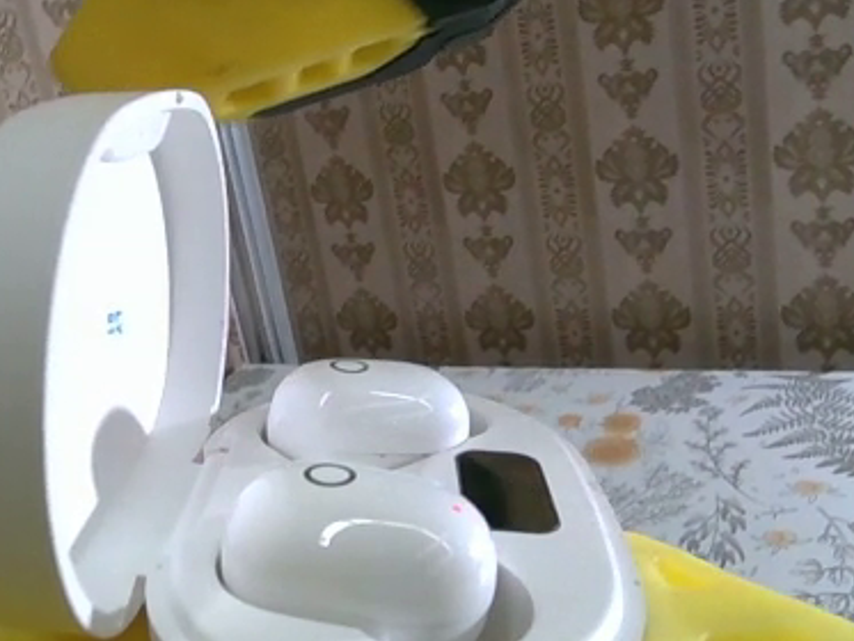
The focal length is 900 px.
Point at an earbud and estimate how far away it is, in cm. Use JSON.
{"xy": [383, 552], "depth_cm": 6.4}
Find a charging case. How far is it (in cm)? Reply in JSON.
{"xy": [46, 539], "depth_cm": 5.5}
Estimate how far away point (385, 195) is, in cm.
85.6
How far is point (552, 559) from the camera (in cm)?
7.0
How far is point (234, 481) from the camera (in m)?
0.078
